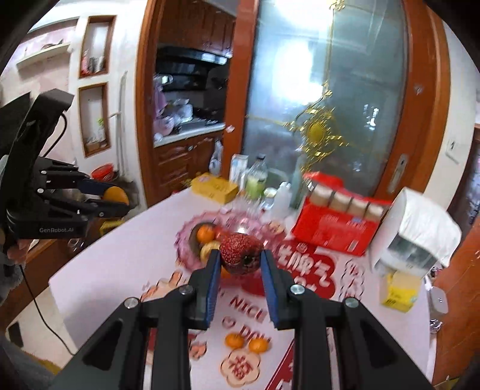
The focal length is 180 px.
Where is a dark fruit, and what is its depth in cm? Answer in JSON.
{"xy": [240, 249], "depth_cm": 11.6}
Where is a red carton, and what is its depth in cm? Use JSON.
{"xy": [327, 228], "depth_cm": 52.7}
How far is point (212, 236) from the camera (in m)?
0.471
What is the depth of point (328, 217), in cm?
51.0
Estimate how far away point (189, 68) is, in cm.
162.2
